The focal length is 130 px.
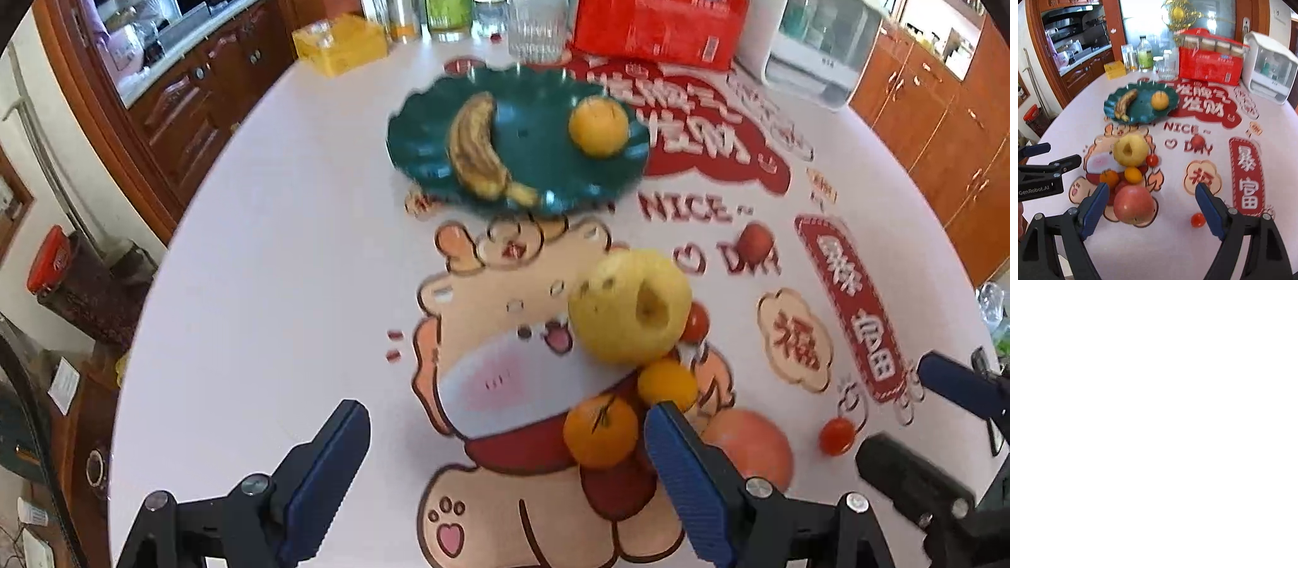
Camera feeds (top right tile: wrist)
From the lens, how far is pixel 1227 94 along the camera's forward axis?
0.457 m

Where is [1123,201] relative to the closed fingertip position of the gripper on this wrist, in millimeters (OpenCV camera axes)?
(-45, 46, 46)

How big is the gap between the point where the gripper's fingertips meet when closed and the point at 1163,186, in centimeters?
13.1

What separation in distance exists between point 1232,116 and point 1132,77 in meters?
0.483

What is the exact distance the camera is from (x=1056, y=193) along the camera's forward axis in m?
0.091

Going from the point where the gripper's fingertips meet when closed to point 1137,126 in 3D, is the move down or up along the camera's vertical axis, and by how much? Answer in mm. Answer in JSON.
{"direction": "up", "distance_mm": 82}

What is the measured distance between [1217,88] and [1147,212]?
530 millimetres

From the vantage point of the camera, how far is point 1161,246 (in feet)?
0.568

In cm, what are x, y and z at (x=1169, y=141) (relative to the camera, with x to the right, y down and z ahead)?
(2.7, 0.3, 31.9)

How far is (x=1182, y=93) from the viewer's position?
1.499ft

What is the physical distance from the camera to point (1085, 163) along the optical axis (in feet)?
0.950

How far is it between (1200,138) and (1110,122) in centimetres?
26.3

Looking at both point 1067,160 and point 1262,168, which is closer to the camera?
point 1067,160

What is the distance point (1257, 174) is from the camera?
0.796 feet

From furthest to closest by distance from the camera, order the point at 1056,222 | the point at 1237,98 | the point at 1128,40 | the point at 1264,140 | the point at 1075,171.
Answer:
the point at 1128,40 > the point at 1237,98 > the point at 1264,140 > the point at 1075,171 > the point at 1056,222

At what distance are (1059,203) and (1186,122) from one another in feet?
1.299

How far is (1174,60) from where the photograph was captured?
54.3 cm

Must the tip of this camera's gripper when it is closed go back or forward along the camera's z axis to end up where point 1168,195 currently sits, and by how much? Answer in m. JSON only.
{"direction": "forward", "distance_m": 0.109}

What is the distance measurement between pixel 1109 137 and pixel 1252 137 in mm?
410

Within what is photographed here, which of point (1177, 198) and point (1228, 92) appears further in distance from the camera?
point (1228, 92)

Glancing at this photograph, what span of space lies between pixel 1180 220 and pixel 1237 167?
0.585ft

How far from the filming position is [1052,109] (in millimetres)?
1161

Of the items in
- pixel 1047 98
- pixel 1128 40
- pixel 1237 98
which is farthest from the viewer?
pixel 1047 98

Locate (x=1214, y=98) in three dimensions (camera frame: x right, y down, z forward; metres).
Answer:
(0.211, -0.156, 0.438)

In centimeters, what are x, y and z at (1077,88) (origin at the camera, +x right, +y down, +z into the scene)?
(-93.1, -61.5, 125.0)

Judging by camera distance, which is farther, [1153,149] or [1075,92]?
[1075,92]

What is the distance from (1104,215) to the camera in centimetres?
21.1
